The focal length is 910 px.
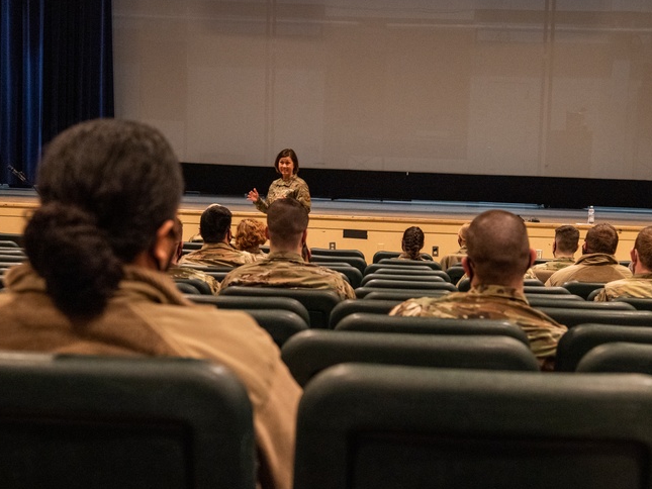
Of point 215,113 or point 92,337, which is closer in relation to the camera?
point 92,337

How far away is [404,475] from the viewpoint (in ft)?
3.05

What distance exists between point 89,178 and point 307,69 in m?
11.8

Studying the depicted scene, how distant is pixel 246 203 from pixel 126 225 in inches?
420

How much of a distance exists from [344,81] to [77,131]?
1170 centimetres

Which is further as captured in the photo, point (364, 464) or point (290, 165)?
point (290, 165)

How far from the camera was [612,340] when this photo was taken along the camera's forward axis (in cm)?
195

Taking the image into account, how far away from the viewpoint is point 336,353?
1484mm

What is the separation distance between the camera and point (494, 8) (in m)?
12.6

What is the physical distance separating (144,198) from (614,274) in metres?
4.30

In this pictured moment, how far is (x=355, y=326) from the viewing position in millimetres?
1926

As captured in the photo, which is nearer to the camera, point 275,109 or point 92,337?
point 92,337

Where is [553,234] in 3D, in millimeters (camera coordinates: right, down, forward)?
(2447, -101, 9824)

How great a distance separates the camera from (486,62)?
1274 cm

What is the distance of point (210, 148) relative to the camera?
1294cm

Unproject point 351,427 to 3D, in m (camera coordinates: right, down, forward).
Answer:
(0.03, 0.18, 0.90)

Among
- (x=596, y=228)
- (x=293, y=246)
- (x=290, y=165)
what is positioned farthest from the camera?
(x=290, y=165)

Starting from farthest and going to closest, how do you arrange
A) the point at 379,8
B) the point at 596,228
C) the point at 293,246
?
the point at 379,8 > the point at 596,228 > the point at 293,246

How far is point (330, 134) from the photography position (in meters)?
12.9

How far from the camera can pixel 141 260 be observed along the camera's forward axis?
1.32m

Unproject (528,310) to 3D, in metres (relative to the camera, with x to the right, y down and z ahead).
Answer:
(0.52, 0.17, 2.32)

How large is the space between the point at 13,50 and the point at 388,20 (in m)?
5.35

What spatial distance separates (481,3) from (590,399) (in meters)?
12.4
